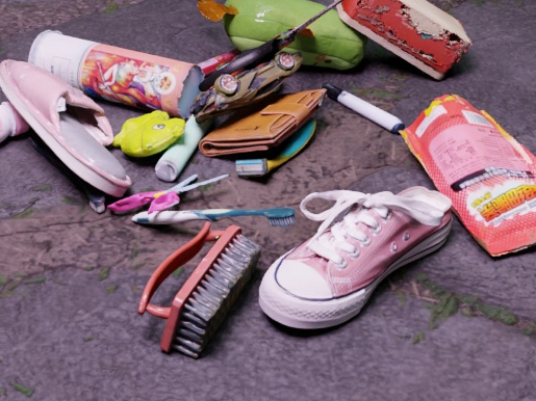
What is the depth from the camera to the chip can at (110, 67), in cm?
118.3
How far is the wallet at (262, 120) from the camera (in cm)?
109.4
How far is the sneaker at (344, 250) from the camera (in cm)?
88.3
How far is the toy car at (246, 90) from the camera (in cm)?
110.0
